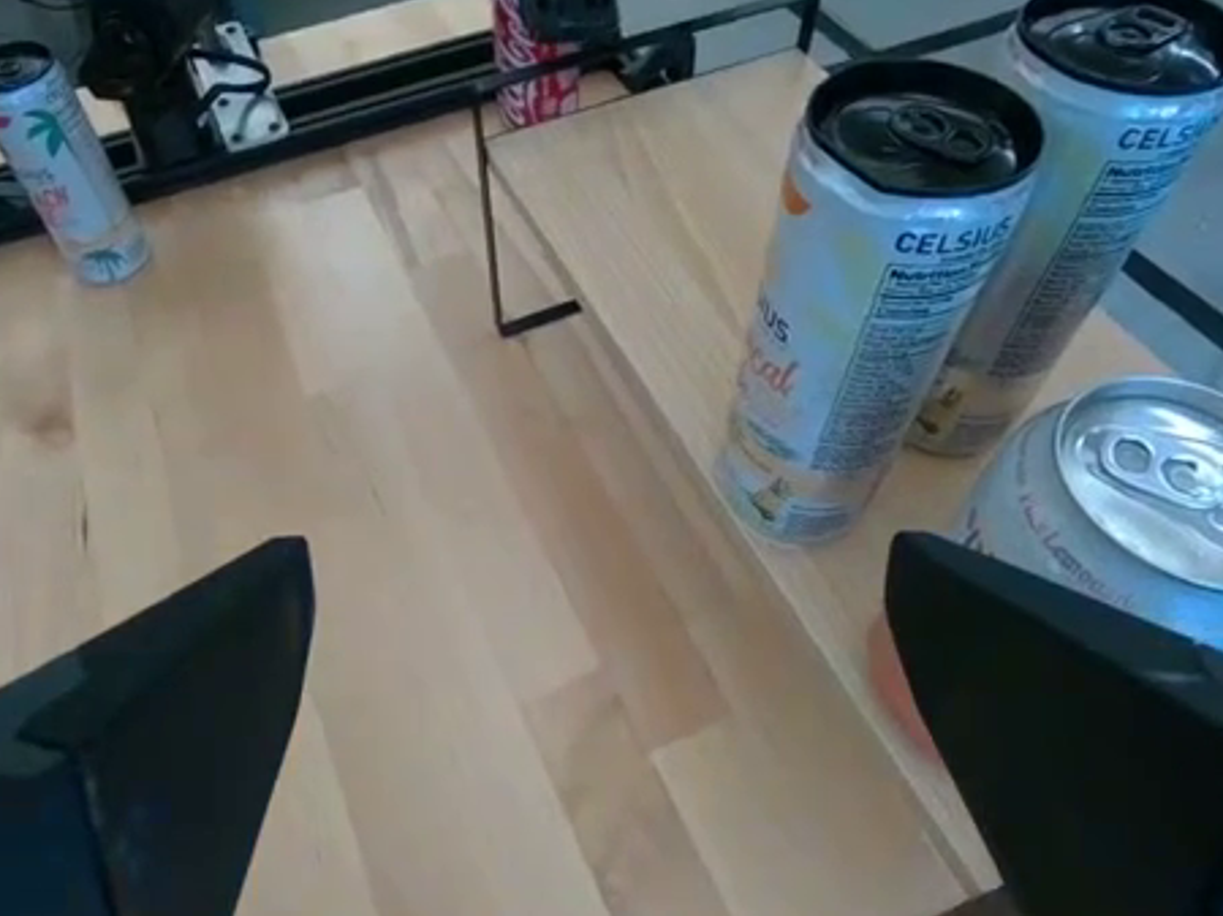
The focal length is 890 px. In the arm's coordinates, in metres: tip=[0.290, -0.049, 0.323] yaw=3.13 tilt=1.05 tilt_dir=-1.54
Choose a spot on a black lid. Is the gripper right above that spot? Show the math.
Black lid: at (928, 129)
Going straight down, the gripper lands: below the picture
Error right in the picture ≈ 0.086 m
Error up in the picture ≈ 0.138 m
Picture right, in the arm's axes = (cos(yaw), sin(yaw)) = (cos(3.13), sin(3.13)) = (-1.000, 0.012)
Picture up, in the arm's axes = (-sin(yaw), cos(yaw)) = (-0.012, -1.000)
Move = error right × picture right + error up × picture up = 0.086 × (-1.000, 0.012) + 0.138 × (-0.012, -1.000) = (-0.088, -0.137) m
Goal = tip + move = (0.290, -0.049) + (-0.088, -0.137) = (0.202, -0.186) m
Length of the move = √((-0.088)² + (-0.137)²) = 0.163 m
Lined up (within 0.02 m)? 0.163 ≥ 0.02, so no
